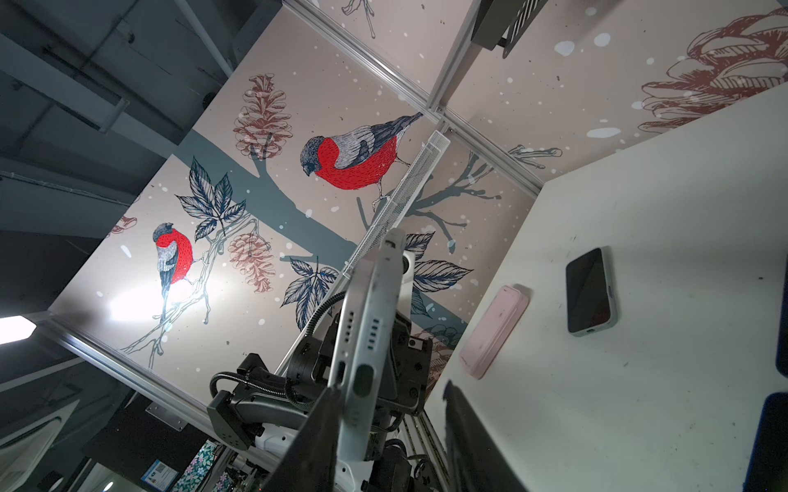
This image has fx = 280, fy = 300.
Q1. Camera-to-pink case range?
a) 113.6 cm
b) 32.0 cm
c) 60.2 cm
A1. c

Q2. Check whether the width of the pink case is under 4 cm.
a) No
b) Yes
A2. a

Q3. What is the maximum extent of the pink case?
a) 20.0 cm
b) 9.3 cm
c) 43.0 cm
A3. a

